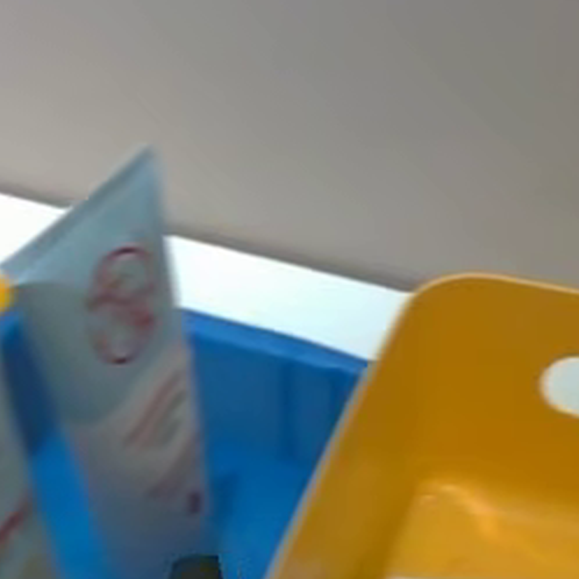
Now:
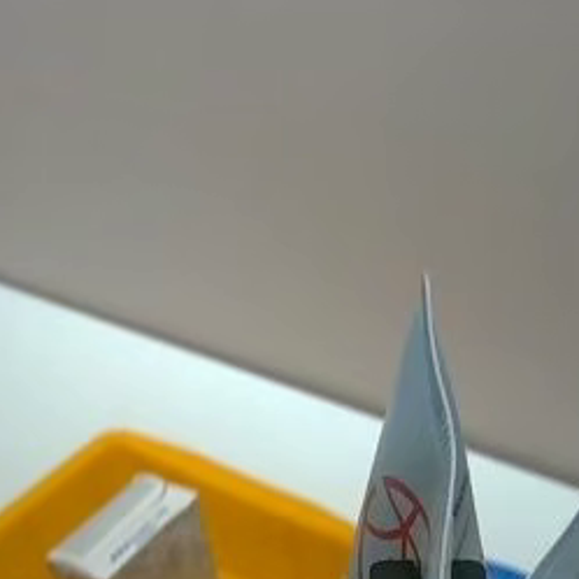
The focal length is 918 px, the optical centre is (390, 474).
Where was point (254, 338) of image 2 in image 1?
out of view
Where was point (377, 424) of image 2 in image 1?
[45, 210]
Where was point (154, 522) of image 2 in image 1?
out of view
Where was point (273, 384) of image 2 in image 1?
out of view
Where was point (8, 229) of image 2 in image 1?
out of view
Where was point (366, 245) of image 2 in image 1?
out of view
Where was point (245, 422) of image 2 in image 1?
out of view
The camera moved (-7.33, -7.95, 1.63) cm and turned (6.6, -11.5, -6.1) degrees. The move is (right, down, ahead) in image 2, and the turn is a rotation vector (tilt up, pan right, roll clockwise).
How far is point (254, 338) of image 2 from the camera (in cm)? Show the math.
Same point in image 1: out of view, so can't triangulate
Estimated depth ≈ 62.3 cm
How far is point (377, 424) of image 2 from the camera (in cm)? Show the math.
Same point in image 1: (45, 210)
Lens distortion: small
Without the rotation = (45, 210) rotated by (-6.6, 11.5, 6.1) degrees = (271, 308)
Parallax in y = 308 - 424 = -116 px
Pixels from centre = 308 - 474 = -166 px
Depth = (focal length * move down - pixels from centre * move ahead) / parallax = (918 * (-7.95) - (-166) * 1.63) / (-116) = (-7298.1 - (-270.58)) / (-116) = -7027.52 / (-116) = 60.6 cm
